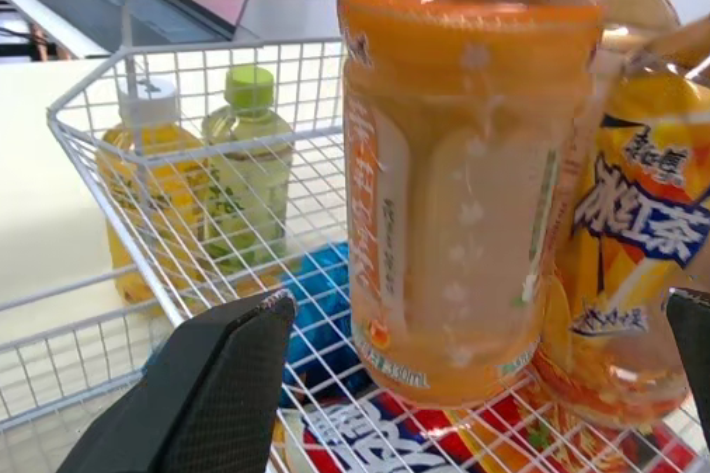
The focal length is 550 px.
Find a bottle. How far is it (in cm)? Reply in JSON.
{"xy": [487, 34], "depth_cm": 10.7}
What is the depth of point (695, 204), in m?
0.14
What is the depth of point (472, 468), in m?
0.26
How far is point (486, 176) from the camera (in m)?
0.12
